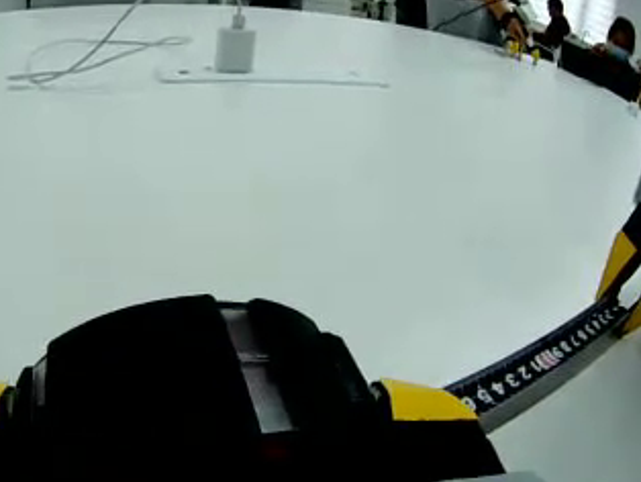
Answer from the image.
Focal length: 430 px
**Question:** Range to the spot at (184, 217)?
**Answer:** 24 centimetres

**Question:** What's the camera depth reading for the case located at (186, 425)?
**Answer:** 6 centimetres

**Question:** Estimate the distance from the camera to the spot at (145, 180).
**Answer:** 26 centimetres

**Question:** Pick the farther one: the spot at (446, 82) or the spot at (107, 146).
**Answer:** The spot at (446, 82)

